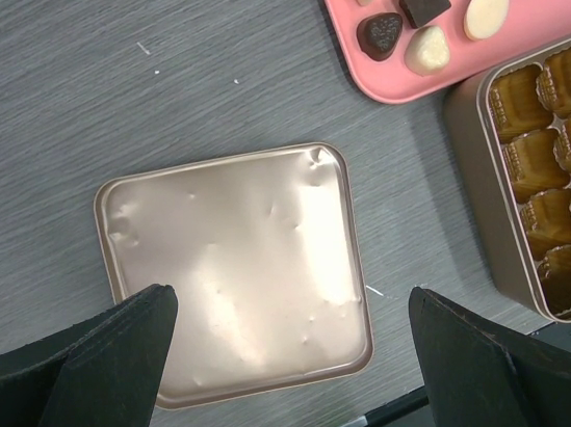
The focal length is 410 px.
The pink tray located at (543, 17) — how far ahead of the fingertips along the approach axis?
Around 23.5 centimeters
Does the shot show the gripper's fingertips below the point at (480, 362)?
No
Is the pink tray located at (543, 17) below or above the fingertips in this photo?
Above
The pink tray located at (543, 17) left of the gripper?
No
